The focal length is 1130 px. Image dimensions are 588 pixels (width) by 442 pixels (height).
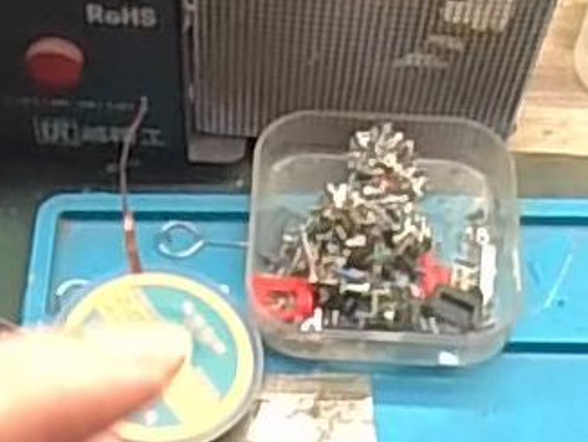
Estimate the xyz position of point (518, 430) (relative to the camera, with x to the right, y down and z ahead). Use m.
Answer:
(0.050, 0.046, 0.253)

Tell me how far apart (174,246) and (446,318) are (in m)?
0.07

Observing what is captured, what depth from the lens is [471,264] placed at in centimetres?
27.0

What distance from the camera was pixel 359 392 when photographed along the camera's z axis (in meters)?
0.26

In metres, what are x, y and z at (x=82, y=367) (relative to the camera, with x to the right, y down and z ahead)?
(-0.024, 0.017, 0.127)

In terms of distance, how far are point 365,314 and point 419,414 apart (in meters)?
0.03

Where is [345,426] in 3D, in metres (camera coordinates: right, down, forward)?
(0.011, 0.046, 0.253)

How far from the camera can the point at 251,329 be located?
0.25 meters

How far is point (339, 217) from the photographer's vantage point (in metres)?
0.26

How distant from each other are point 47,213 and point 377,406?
0.09 meters

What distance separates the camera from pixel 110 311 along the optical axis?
0.819 feet

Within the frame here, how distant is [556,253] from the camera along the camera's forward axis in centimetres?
28.1

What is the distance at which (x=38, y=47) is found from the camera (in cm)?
24.7

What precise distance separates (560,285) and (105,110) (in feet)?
0.39

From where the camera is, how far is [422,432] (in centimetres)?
25.2

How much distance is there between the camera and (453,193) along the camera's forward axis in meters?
0.28
